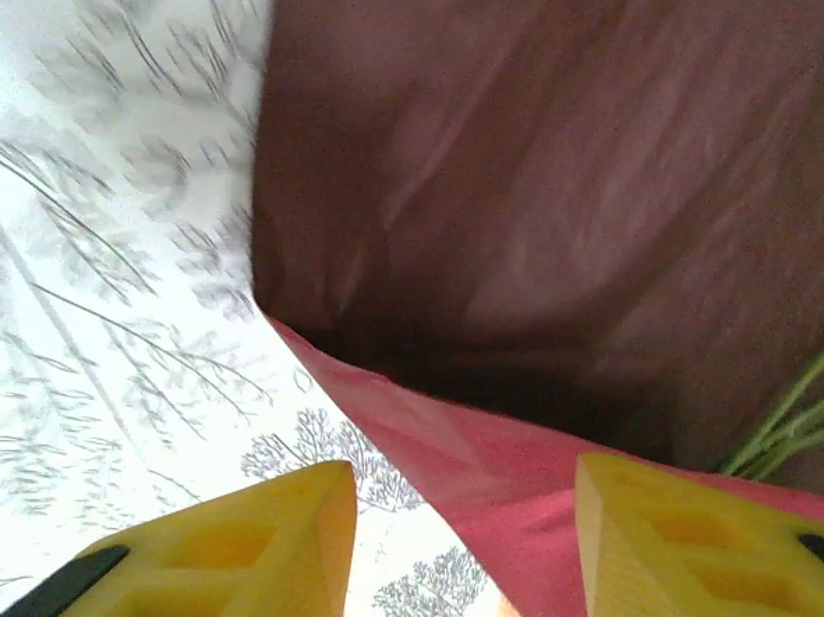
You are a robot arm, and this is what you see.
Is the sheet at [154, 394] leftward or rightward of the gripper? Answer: Left
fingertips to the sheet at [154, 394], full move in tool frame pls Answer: Left by 3.3 inches, down by 0.8 inches, forward by 2.0 inches
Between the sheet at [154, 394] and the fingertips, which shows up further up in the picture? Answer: The sheet at [154, 394]
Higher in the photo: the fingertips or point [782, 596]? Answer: The fingertips
